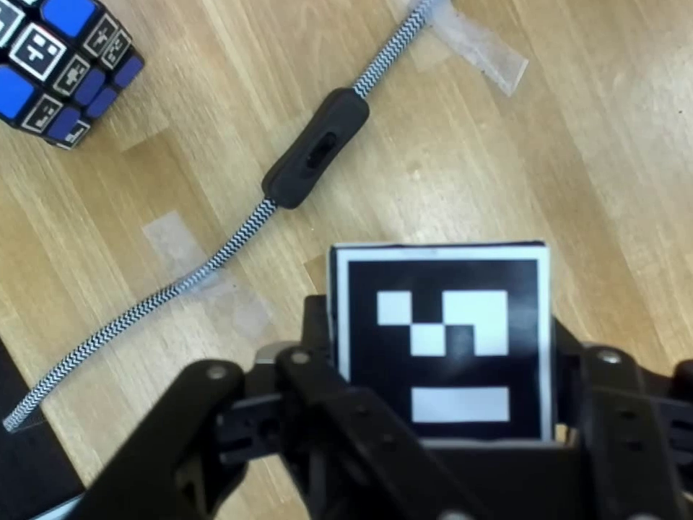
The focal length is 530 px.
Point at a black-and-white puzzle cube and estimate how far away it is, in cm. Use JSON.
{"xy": [439, 308], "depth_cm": 13.4}
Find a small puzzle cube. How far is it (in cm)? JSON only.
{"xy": [39, 56], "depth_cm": 18.4}
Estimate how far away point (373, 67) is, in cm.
23.3
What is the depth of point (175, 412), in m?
0.10
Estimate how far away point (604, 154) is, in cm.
24.9
